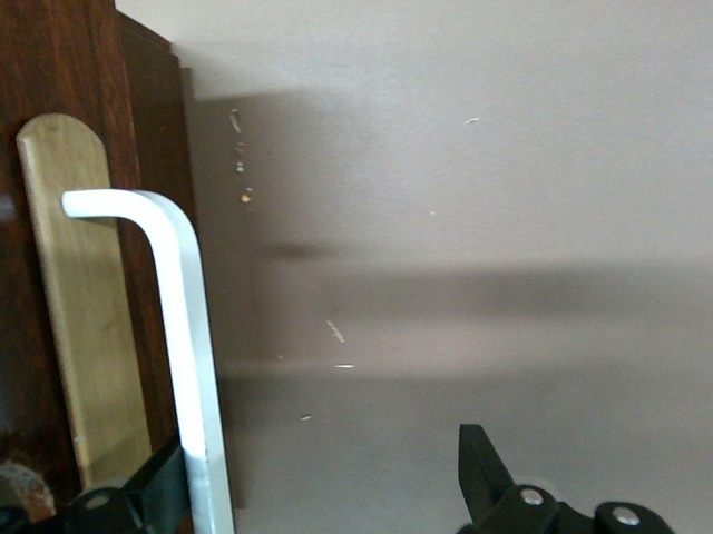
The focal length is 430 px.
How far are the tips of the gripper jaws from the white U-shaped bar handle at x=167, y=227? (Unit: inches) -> 3.8
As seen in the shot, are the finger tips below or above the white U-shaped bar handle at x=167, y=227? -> below
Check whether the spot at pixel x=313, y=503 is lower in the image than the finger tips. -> yes
